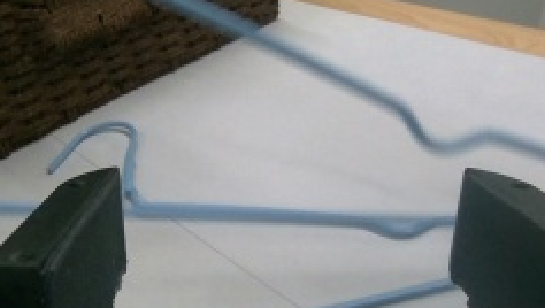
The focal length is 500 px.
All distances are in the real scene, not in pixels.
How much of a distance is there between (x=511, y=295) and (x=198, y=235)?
7.75 inches

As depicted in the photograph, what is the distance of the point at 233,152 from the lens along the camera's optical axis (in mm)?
324

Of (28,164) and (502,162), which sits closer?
(502,162)

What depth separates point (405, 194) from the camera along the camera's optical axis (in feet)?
0.929

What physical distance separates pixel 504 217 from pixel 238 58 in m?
0.362

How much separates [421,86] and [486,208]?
0.968ft

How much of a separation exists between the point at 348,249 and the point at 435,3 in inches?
65.33

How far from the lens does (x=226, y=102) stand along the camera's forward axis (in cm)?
37.5

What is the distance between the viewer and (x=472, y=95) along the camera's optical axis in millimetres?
361

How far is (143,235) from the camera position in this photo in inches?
10.56

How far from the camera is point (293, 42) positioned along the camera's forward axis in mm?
450

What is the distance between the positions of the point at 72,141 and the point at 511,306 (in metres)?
0.311

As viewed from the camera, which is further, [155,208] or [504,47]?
[504,47]

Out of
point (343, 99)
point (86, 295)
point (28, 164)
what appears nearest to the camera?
point (86, 295)

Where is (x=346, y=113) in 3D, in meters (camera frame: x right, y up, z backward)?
(0.050, 0.028, -0.352)

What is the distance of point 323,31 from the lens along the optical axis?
46.5 cm

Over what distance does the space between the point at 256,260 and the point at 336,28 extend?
28.2cm

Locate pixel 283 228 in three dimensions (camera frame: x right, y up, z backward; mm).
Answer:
(6, -40, -267)

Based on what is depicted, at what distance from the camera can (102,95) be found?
0.376m

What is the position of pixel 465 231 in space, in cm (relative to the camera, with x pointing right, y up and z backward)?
(3.8, -1.6, -10.2)

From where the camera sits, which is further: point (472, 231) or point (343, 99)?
point (343, 99)

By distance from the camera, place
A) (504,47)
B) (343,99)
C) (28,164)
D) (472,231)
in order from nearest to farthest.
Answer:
(472,231) → (28,164) → (343,99) → (504,47)

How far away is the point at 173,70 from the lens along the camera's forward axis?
0.418 m
